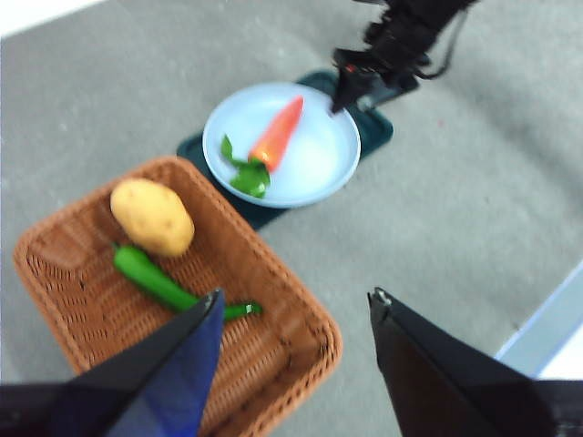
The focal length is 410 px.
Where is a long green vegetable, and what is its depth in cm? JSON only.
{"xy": [130, 259], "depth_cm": 42.5}
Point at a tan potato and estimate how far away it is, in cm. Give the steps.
Position in the image: (148, 209)
Edge pixels: (127, 179), (181, 254)
Size in the image = √((181 - 127)² + (254 - 179)²) = 92 px
True size ≈ 9.5 cm
Distance = focal length × true size / size in the image = 410 × 9.5 / 92 = 42.3 cm
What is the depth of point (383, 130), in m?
0.59
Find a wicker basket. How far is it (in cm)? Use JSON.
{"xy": [278, 352], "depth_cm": 42.1}
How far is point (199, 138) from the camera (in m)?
0.57
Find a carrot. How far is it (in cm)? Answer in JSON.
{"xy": [270, 147], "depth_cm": 52.1}
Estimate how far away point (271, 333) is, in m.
0.43
